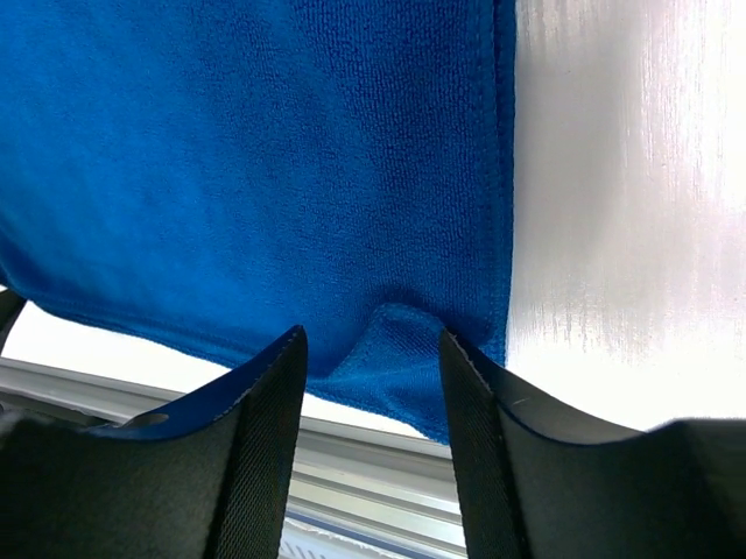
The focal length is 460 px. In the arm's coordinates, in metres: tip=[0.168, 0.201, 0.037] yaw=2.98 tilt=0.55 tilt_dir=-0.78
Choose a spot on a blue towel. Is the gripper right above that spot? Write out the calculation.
Blue towel: at (231, 171)
Going straight down, the gripper lands at: (392, 307)
Offset right in the picture ≈ -0.063 m
Offset up in the picture ≈ 0.038 m
Picture right, in the arm's axes = (cos(yaw), sin(yaw)) = (cos(2.98), sin(2.98)) = (-0.987, 0.161)
Picture up, in the arm's axes = (-sin(yaw), cos(yaw)) = (-0.161, -0.987)
Move = offset right × picture right + offset up × picture up = -0.063 × (-0.987, 0.161) + 0.038 × (-0.161, -0.987) = (0.056, -0.048) m
New position = tip + move = (0.168, 0.201) + (0.056, -0.048) = (0.224, 0.153) m
Length of the move = √(0.056² + (-0.048)²) = 0.074 m
Lined up (within 0.02 m)? 0.074 ≥ 0.02, so no
